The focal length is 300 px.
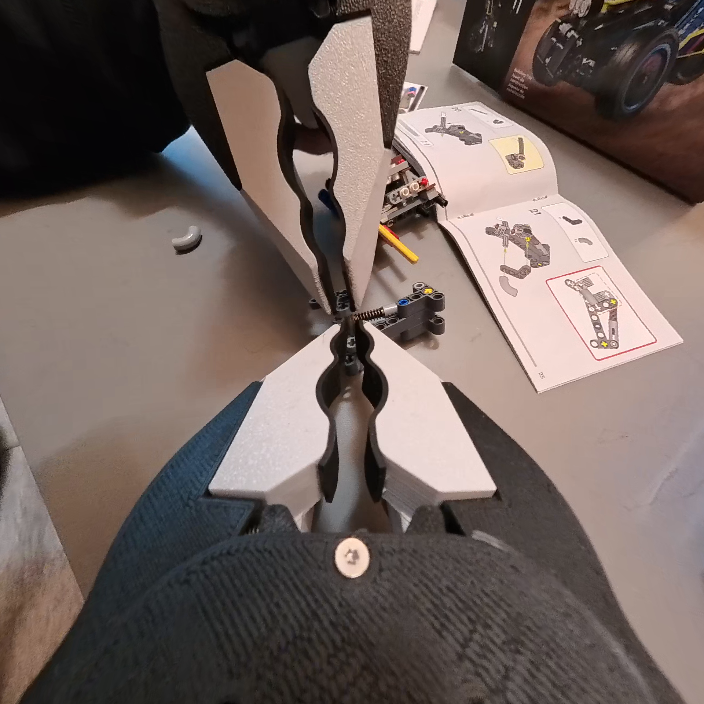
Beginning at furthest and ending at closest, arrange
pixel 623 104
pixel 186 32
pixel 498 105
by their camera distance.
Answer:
1. pixel 498 105
2. pixel 623 104
3. pixel 186 32

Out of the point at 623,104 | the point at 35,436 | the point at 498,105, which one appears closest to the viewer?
the point at 35,436

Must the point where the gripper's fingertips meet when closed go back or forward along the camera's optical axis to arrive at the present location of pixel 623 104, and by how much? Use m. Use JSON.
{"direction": "forward", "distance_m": 0.070}

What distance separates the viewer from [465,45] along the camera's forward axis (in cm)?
28.2

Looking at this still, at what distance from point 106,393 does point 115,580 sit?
0.147 m

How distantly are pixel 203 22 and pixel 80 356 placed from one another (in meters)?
0.171

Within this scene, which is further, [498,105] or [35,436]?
[498,105]

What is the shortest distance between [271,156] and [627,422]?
220mm

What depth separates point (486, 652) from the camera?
0.040m

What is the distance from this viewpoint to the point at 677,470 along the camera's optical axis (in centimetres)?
15.1

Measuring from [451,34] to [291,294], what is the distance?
0.381m

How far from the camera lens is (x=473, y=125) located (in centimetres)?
24.9

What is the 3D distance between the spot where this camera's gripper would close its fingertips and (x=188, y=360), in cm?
9.8

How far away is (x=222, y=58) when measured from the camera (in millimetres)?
110

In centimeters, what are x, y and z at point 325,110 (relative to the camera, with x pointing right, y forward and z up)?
(-1.0, 11.1, 9.1)

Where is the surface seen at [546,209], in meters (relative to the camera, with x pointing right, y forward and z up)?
(0.145, 0.219, 0.106)

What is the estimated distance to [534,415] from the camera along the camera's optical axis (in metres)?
0.161

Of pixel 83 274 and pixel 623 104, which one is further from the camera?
pixel 623 104

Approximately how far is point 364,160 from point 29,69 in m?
0.217

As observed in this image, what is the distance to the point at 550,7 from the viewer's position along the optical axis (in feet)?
0.727

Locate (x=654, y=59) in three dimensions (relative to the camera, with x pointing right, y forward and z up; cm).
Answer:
(20.4, 19.9, 19.8)

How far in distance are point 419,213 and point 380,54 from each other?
4.13 inches

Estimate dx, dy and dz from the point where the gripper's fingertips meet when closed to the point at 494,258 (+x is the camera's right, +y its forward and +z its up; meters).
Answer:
(0.096, 0.046, 0.048)

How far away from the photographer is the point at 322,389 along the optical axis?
95mm

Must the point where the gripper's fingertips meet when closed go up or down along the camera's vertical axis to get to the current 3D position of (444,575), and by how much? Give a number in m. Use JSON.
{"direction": "down", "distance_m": 0.050}

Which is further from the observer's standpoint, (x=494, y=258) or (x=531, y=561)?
(x=494, y=258)

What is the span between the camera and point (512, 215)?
21.6 cm
